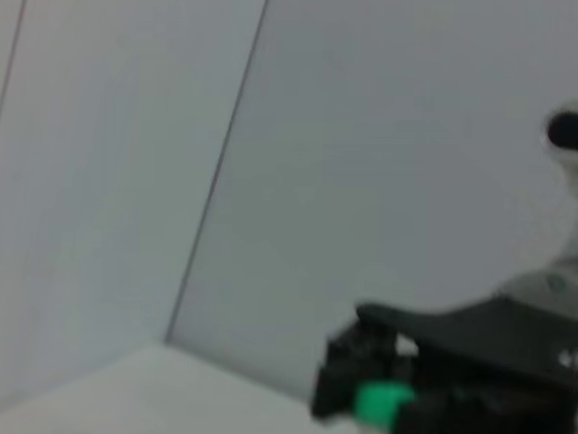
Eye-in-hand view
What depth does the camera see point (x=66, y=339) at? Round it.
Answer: roughly 71 centimeters
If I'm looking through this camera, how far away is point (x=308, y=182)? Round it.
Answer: roughly 90 centimeters
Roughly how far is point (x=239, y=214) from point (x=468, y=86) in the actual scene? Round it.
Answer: roughly 26 centimeters
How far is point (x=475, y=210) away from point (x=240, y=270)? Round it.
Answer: roughly 25 centimeters
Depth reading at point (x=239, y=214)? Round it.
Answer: roughly 92 centimeters
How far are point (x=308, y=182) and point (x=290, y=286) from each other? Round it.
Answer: roughly 11 centimeters
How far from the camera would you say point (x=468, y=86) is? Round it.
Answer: roughly 85 centimeters
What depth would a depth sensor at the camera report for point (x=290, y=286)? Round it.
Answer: roughly 91 centimeters
